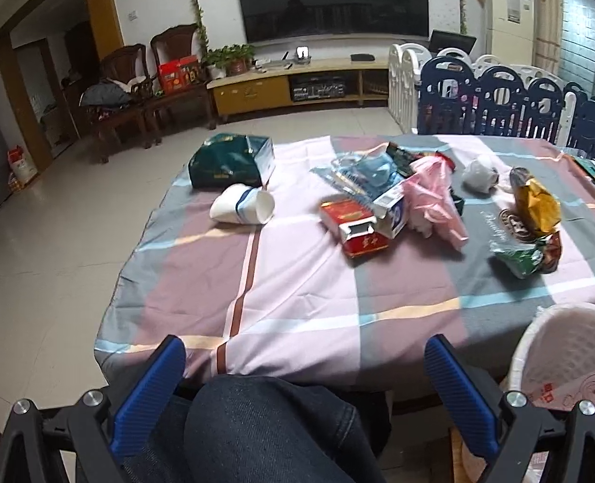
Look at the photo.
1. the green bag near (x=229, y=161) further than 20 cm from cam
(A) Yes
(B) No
A
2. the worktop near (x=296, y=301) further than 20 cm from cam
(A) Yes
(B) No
A
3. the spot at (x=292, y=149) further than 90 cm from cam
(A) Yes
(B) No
B
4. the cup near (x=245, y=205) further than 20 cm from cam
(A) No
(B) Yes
B
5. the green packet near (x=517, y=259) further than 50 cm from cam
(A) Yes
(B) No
B
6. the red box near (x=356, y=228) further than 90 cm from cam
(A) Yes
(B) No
B
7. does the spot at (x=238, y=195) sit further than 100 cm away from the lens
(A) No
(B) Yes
A
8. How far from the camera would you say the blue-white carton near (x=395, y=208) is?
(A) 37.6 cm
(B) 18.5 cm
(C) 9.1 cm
A
